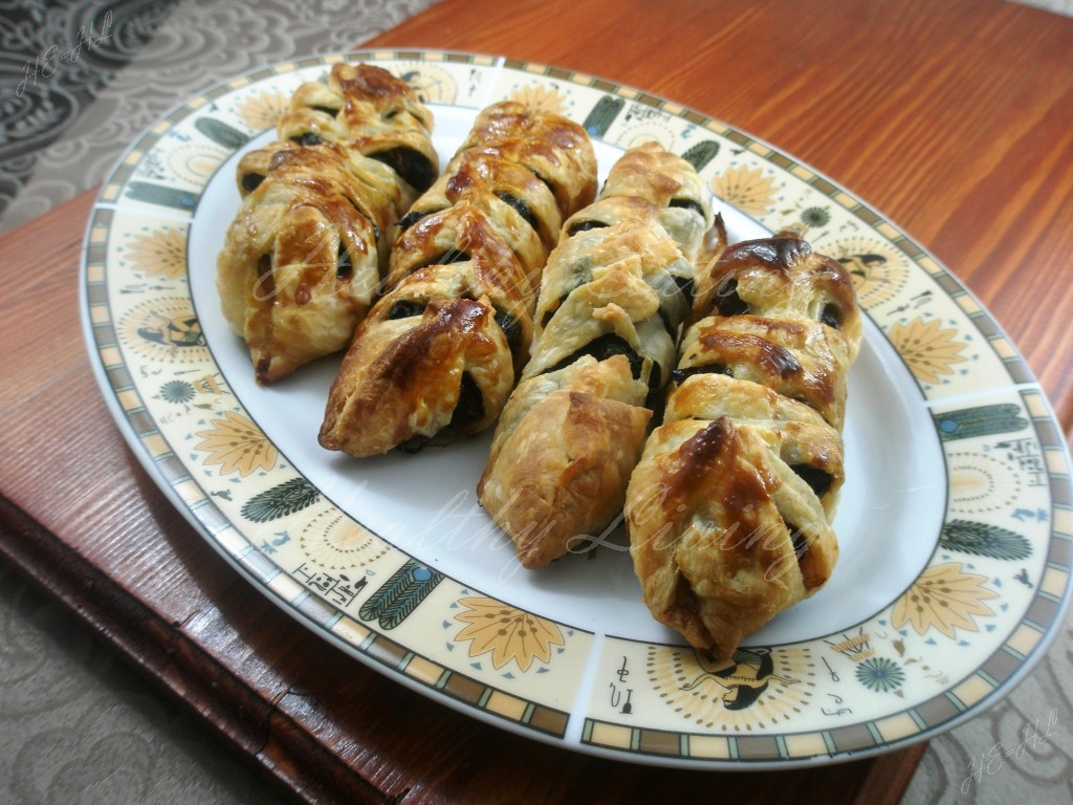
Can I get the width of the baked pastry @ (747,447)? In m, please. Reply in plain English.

The baked pastry @ (747,447) measures 0.053 meters across.

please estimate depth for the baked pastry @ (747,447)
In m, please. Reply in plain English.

From the viewpoint of this photo, the baked pastry @ (747,447) is 0.340 meters away.

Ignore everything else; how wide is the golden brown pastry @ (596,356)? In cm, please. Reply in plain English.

In reality, the golden brown pastry @ (596,356) is 4.2 centimeters wide.

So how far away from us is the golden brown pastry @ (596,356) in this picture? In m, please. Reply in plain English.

From the lens, the golden brown pastry @ (596,356) is about 0.394 meters away.

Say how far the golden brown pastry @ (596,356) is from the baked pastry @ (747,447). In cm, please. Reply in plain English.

The direct distance between the golden brown pastry @ (596,356) and the baked pastry @ (747,447) works out to 7.1 centimeters.

